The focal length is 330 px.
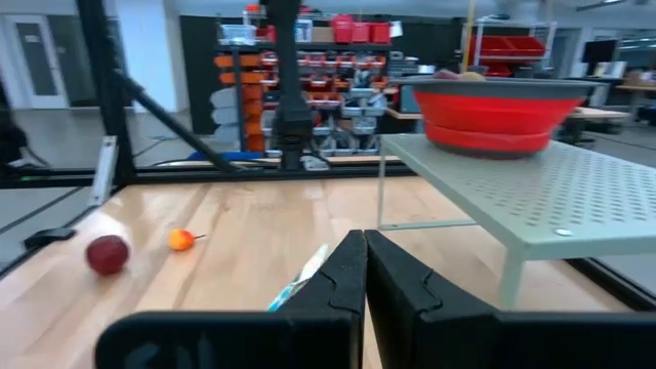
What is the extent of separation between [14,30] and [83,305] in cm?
606.2

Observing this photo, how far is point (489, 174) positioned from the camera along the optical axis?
1.014ft

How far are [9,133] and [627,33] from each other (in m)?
6.763

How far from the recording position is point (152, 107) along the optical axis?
2.208ft

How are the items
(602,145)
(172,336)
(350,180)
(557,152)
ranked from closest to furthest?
(172,336) < (557,152) < (350,180) < (602,145)

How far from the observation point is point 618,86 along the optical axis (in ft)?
15.333

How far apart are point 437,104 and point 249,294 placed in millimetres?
298

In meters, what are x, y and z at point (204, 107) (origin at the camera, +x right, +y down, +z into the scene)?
(-1.601, -1.006, 4.195)

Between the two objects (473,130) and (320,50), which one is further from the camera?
(320,50)

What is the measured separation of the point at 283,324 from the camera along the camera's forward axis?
3.4 cm

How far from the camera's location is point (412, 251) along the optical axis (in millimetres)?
468

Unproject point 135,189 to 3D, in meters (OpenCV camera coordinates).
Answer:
(-0.417, 0.007, 0.703)

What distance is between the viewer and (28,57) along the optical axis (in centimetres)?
449.5

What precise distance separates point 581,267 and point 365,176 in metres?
0.451

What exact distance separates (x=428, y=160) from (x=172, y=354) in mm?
342

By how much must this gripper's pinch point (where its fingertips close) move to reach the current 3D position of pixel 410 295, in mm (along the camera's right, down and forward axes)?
(5, 2, -47)

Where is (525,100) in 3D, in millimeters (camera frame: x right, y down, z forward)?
(185, -80, 310)

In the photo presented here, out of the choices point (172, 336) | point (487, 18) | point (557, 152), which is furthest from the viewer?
point (487, 18)

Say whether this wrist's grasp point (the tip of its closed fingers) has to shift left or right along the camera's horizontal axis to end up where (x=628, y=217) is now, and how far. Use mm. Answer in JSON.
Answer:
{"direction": "right", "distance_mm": 193}

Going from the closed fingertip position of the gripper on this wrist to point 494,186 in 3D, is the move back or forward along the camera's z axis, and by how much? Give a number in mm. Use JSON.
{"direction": "forward", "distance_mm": 170}

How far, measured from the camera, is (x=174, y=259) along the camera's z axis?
444 mm

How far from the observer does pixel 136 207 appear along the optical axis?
60.9 cm

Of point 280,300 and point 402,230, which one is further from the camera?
point 402,230

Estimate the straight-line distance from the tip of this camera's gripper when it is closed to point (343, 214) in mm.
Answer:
478

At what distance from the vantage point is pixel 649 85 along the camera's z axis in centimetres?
463.2

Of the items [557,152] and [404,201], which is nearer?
[557,152]

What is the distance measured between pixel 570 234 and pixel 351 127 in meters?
2.343
